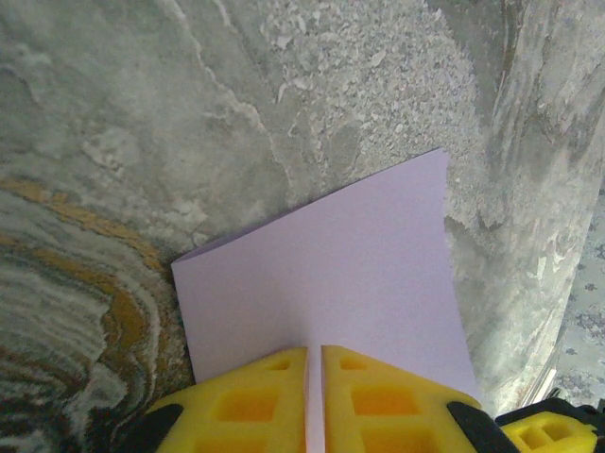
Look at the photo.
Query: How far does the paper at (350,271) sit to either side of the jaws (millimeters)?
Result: right: 10 millimeters
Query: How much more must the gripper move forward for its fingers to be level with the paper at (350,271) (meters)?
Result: around 0.017 meters
